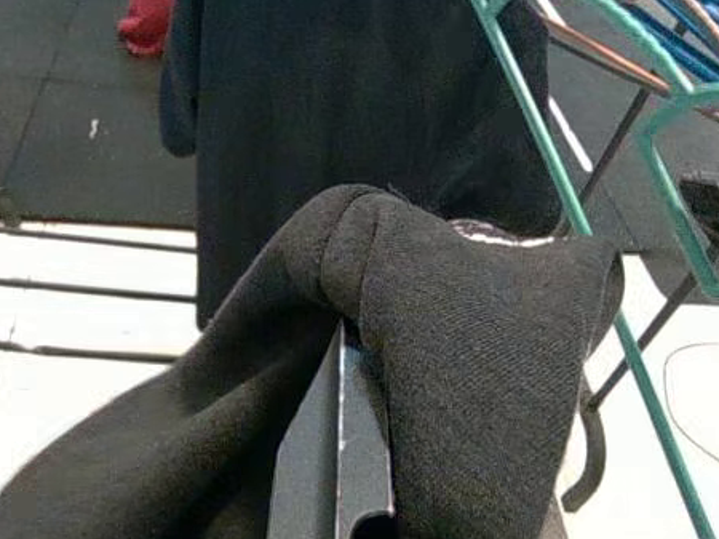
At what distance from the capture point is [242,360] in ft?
0.388

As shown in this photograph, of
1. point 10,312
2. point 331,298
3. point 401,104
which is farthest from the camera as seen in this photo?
point 10,312

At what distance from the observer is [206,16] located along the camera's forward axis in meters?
0.584

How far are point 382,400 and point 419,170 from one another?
0.499 metres

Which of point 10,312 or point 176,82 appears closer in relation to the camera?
point 176,82

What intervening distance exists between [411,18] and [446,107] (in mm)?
74

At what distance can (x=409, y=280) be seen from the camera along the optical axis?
8.3 cm

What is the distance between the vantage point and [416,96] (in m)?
0.528

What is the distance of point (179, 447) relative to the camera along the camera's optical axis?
10.4cm

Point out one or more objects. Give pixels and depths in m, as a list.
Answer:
- dark garment (464,381): 0.070 m

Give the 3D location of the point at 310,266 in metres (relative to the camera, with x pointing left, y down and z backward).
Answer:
(0.007, -0.001, -0.101)

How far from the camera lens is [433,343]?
7.4cm

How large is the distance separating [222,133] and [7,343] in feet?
2.011

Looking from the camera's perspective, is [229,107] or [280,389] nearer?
[280,389]

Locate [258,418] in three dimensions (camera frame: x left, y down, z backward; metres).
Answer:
(0.016, 0.024, -0.107)

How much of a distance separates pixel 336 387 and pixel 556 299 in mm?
28

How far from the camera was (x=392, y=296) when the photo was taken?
0.082 m

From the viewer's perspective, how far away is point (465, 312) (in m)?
0.077
